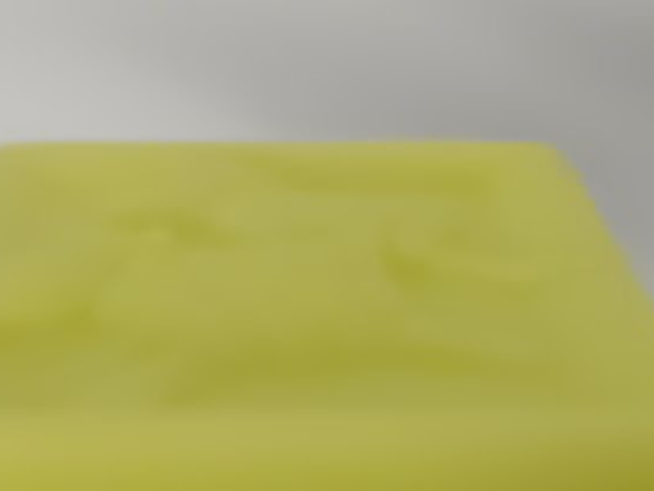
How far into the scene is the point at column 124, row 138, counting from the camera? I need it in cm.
Roughly 29 cm.
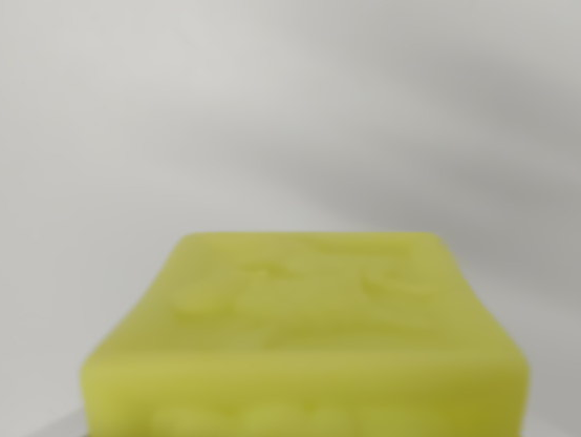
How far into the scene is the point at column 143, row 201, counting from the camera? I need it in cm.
Roughly 34 cm.
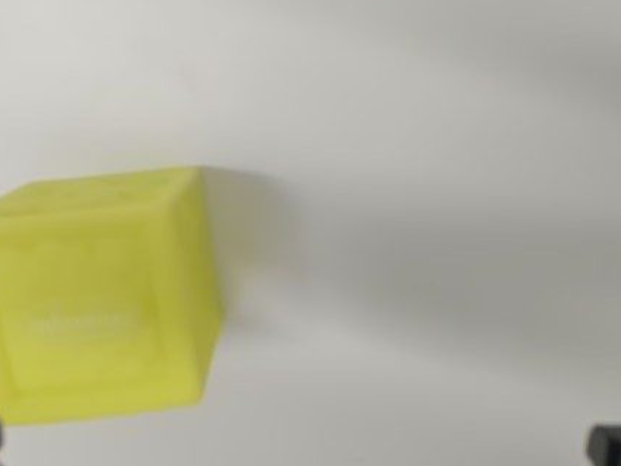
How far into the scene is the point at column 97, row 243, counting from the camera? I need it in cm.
Roughly 18 cm.
